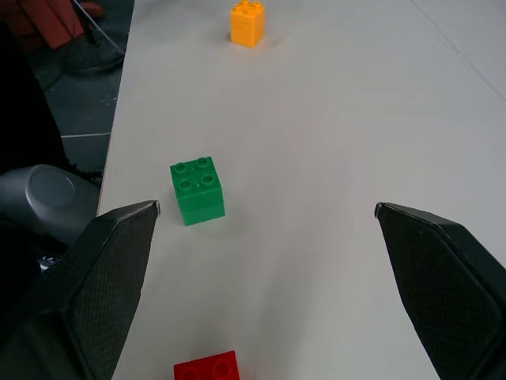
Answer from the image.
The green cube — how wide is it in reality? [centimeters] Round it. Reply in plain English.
The green cube is approximately 3 cm in width.
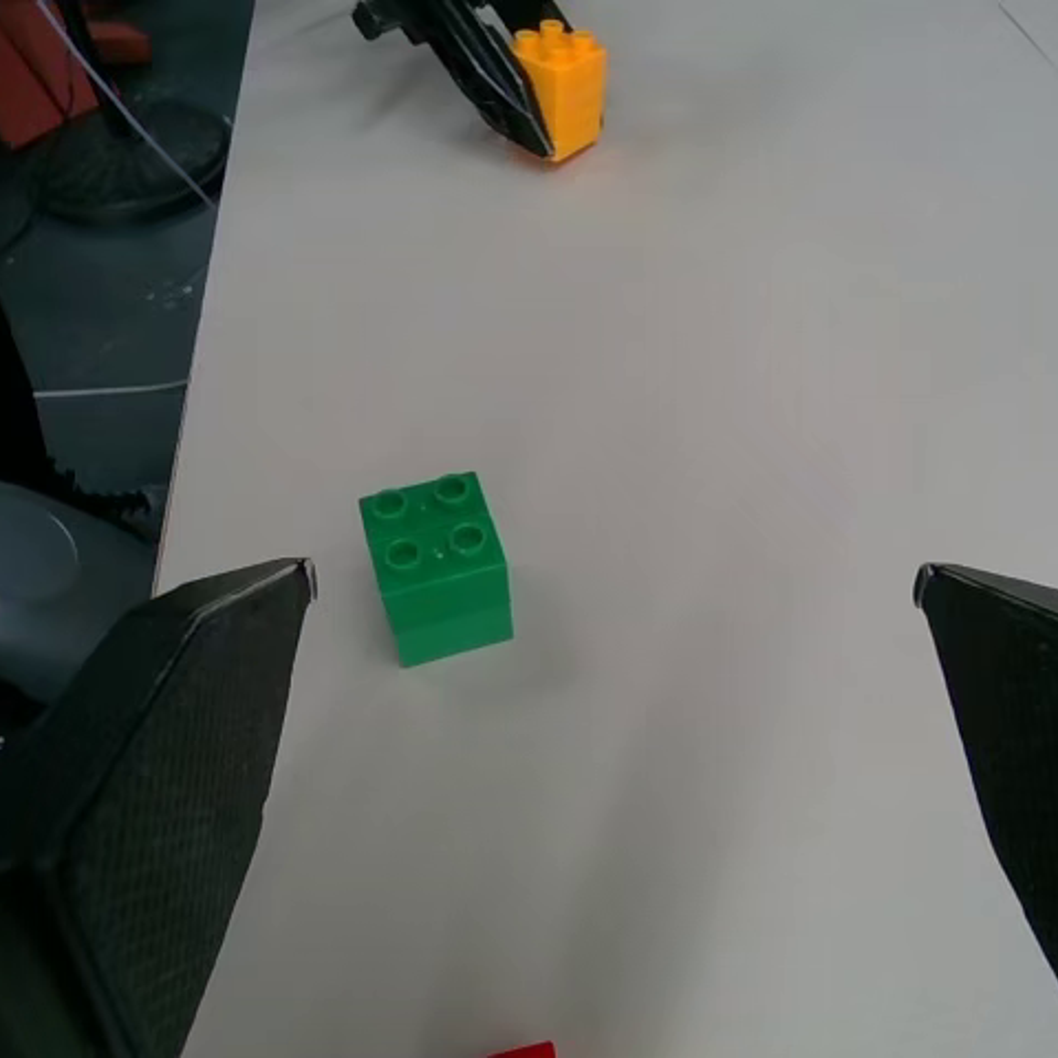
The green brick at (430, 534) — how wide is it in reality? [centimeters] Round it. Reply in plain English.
The green brick at (430, 534) is approximately 3 cm in width.
